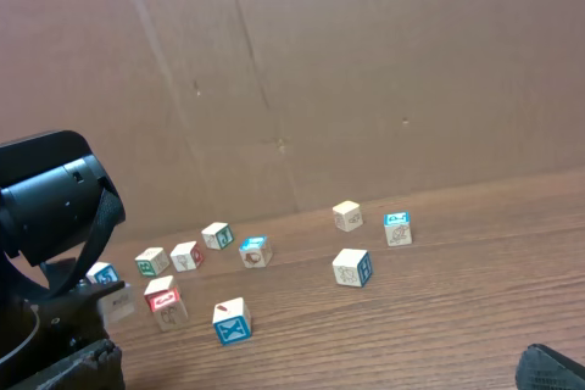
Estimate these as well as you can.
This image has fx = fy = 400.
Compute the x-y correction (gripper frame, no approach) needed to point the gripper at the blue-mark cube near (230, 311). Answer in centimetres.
left 10.1, down 17.9
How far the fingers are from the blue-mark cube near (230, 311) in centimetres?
32.4
